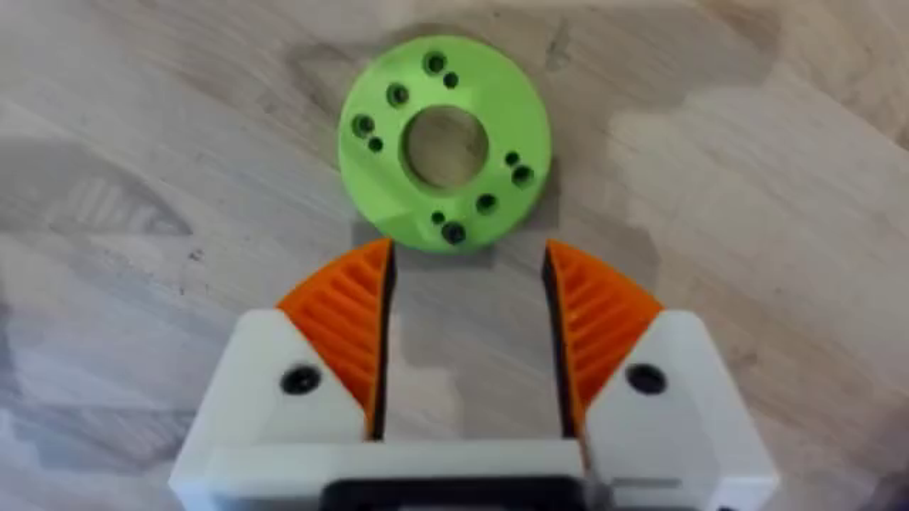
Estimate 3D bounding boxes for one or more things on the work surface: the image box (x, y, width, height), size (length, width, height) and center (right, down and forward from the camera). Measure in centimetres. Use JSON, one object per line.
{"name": "green ring", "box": [338, 35, 213, 218], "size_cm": [8.8, 8.7, 1.9], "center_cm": [-0.4, -4.7, 22.6]}

